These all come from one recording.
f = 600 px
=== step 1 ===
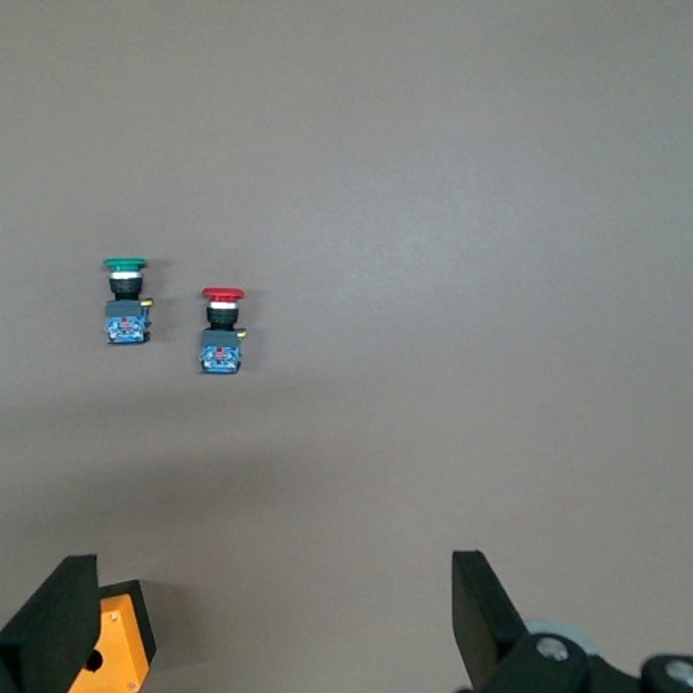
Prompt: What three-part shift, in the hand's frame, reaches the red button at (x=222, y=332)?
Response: left by 70 mm, up by 26 mm, forward by 389 mm

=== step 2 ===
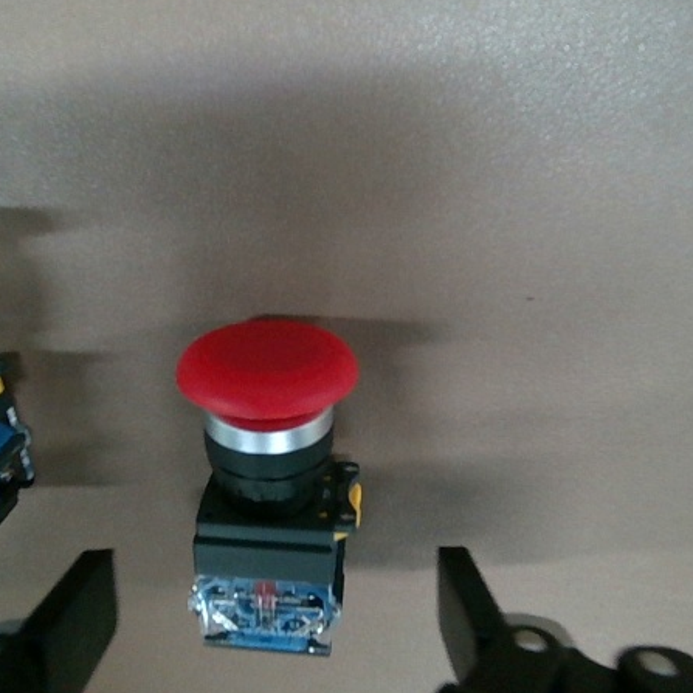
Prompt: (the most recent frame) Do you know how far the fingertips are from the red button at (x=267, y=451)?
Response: around 51 mm

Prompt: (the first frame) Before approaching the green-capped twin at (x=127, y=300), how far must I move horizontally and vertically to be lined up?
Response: left by 157 mm, up by 56 mm

